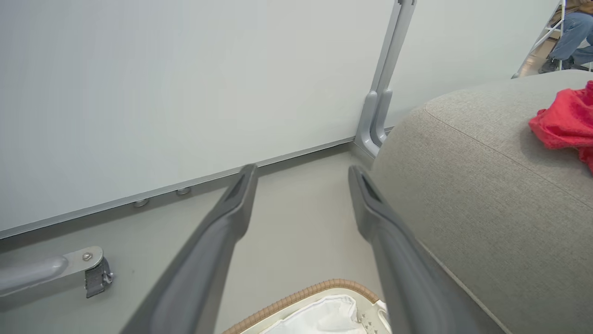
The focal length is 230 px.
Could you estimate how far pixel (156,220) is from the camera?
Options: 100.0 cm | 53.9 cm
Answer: 53.9 cm
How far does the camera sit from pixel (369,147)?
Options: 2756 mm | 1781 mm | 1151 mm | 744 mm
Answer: 744 mm
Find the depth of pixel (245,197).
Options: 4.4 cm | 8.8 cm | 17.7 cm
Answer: 8.8 cm
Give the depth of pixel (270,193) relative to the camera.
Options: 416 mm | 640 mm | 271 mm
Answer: 640 mm
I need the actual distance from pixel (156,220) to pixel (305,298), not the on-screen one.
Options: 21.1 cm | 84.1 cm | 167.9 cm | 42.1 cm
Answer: 42.1 cm
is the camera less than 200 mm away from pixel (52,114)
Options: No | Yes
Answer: No
